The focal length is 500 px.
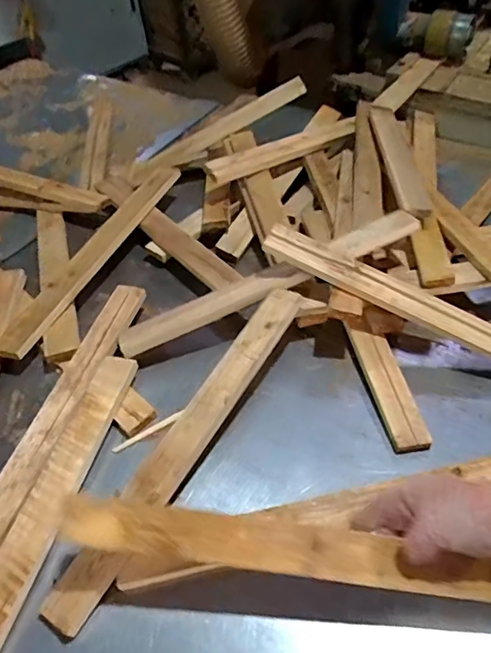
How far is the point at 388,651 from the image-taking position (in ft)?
1.682

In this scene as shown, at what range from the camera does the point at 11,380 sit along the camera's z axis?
815 millimetres

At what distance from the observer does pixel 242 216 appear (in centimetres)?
105.4

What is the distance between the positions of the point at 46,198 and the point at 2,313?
0.331m

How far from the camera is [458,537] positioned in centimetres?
44.5

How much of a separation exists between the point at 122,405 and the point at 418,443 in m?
0.427

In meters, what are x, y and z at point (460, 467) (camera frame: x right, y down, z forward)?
(0.285, 0.187, 0.631)

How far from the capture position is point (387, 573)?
48.6 centimetres

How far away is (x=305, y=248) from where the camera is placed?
77.4 centimetres

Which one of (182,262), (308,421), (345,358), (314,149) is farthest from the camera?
(314,149)

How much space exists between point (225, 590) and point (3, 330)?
548 millimetres

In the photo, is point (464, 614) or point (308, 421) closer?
point (464, 614)

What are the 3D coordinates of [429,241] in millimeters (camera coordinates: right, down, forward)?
(314, -144, 824)

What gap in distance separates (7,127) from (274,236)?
1.163 metres

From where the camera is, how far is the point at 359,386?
2.482ft

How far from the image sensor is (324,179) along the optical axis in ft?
3.558

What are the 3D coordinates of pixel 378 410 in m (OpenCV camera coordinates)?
(0.197, 0.124, 0.716)

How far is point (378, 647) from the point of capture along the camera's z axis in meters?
0.516

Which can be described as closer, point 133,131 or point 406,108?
point 406,108

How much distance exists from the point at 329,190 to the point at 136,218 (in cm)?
40.8

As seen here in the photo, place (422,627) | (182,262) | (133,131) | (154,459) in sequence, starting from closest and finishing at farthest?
(422,627), (154,459), (182,262), (133,131)

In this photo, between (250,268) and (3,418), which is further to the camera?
(250,268)

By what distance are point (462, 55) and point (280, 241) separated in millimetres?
1141
